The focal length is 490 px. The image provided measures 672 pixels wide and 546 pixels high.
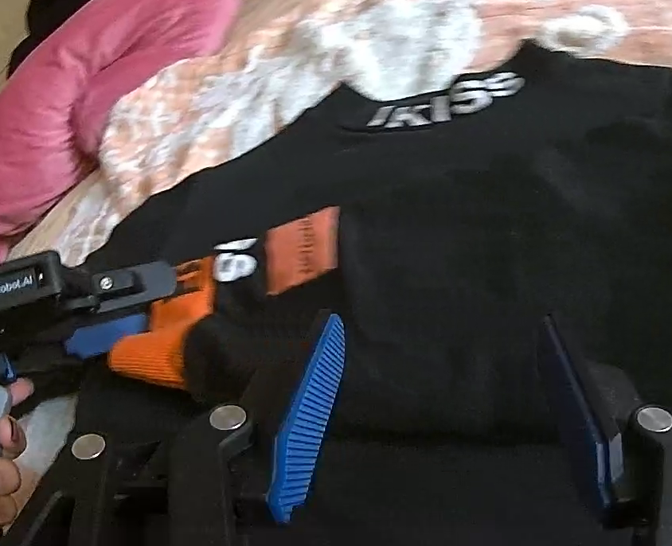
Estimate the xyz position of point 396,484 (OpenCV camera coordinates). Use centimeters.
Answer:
(1.8, 7.5, 16.0)

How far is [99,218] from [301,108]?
23.6 centimetres

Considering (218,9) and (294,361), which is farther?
(218,9)

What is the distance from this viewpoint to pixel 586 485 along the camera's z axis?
70 millimetres

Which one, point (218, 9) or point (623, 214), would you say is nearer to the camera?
point (623, 214)

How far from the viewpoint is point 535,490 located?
135 millimetres

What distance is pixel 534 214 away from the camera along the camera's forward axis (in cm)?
19.2

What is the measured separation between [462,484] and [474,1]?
14.49 inches

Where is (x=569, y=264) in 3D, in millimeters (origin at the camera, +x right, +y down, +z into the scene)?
(88, -2, 171)

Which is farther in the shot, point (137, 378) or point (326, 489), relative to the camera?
point (137, 378)

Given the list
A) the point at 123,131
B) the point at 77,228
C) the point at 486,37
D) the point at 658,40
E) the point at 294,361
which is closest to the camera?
the point at 294,361

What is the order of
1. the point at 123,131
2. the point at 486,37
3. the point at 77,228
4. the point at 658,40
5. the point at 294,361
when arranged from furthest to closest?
the point at 123,131, the point at 77,228, the point at 486,37, the point at 658,40, the point at 294,361

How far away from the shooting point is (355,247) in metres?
0.23

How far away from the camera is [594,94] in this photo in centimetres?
21.1

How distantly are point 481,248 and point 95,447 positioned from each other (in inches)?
6.50

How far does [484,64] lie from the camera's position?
0.29 metres

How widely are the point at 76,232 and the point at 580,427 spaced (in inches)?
20.23

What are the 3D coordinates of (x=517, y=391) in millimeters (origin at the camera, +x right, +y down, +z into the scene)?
(60, 42, 155)

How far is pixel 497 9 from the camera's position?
1.077 feet

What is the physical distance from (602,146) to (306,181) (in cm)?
16.5

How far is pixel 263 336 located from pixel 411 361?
7.7 cm

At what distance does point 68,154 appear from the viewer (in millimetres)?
615

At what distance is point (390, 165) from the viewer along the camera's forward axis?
259mm
